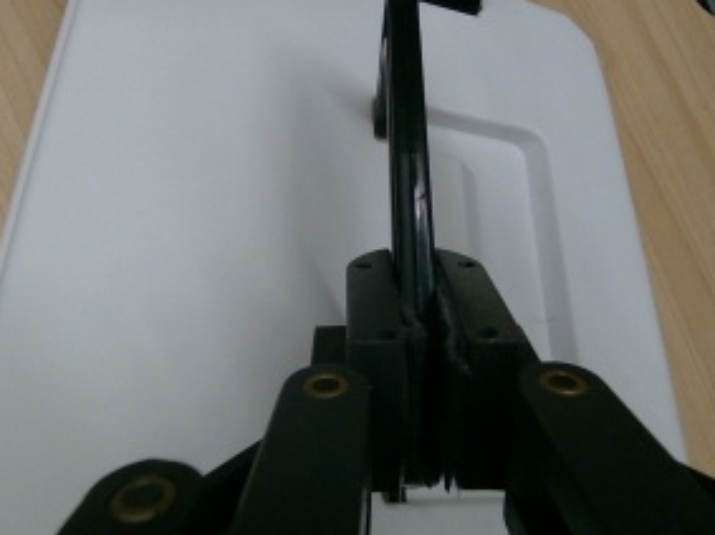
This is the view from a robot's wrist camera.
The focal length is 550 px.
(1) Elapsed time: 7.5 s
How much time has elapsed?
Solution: 7.5 seconds have elapsed.
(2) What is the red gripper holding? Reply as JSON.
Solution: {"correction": "The gripper is black, not red.", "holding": "a thin, dark, glossy object"}
(3) What's the additional depth of the point at (x=509, y=220) compared with the point at (x=145, y=34)?
Solution: About 0.029m.
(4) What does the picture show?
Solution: A black gripper holds a thin dark object above a white plastic panel or lid with a recessed shape in it.
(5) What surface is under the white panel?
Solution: It rests on a light wood-grain surface.
